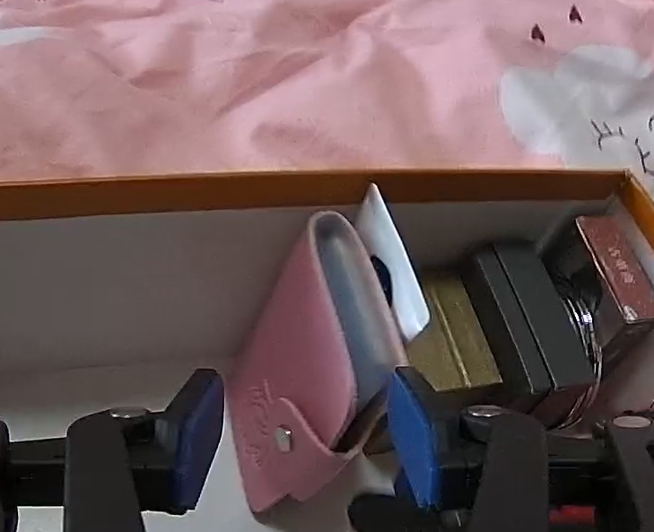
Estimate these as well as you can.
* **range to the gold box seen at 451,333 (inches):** 11
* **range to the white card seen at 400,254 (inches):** 8
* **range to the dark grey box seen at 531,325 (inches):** 10
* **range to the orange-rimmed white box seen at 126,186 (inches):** 8
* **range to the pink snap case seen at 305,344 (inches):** 9
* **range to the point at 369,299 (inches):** 8
